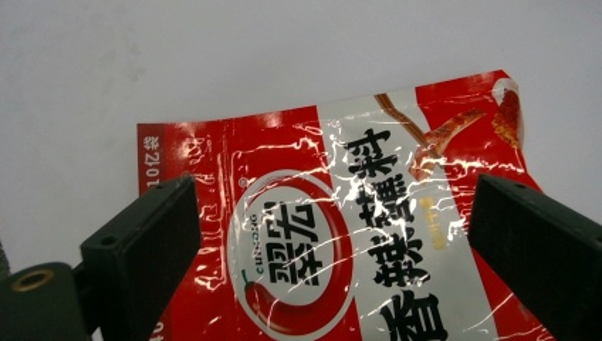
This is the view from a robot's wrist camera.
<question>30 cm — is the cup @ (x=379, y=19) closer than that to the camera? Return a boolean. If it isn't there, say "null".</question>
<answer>null</answer>
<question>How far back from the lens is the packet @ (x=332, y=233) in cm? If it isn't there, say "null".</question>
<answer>From the lens, the packet @ (x=332, y=233) is about 16.0 cm away.</answer>
